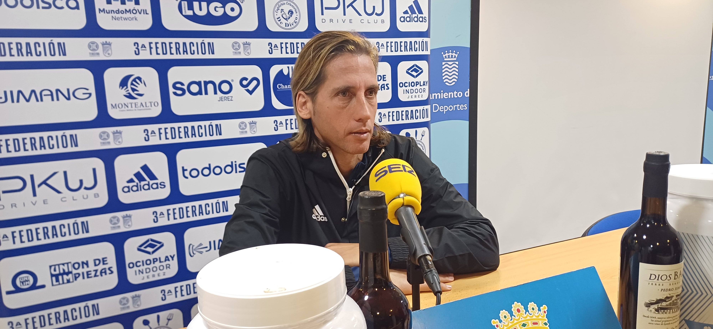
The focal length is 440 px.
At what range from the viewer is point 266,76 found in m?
2.20

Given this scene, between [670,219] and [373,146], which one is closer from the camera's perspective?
[670,219]

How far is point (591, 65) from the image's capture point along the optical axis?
3.11m

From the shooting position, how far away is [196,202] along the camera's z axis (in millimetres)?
2141

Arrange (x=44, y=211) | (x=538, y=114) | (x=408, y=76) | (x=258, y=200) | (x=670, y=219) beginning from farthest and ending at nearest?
(x=538, y=114) > (x=408, y=76) > (x=44, y=211) > (x=258, y=200) > (x=670, y=219)

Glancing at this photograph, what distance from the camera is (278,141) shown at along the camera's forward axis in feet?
6.82

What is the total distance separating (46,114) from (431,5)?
201 cm

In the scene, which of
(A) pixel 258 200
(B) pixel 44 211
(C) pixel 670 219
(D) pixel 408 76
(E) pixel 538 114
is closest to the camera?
(C) pixel 670 219

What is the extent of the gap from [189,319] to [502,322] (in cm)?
197

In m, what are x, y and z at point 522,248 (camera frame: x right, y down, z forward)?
(1.19, 0.60, 3.14)

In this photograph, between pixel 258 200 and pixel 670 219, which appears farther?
pixel 258 200

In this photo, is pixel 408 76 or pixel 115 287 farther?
pixel 408 76

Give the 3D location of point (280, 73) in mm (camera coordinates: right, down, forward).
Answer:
(-388, -461, 2234)

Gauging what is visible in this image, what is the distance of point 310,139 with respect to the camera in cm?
169

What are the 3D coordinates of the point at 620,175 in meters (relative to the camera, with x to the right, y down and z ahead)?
(2.04, 0.09, 3.41)

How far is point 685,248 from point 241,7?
201cm

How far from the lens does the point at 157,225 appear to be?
6.82ft

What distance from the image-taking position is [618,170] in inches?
134

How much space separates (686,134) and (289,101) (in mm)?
3306

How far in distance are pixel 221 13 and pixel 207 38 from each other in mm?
139

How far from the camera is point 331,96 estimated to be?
1.62m

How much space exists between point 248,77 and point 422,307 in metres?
1.53

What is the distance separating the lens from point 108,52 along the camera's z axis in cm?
192
